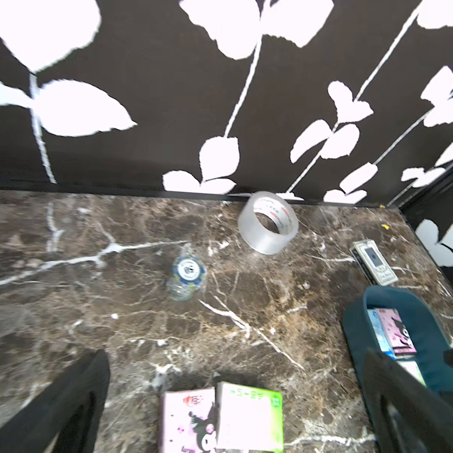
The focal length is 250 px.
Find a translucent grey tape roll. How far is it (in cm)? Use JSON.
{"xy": [265, 203], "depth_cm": 47.5}
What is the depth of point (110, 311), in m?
0.296
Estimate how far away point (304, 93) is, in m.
0.384
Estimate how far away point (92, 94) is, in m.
0.300
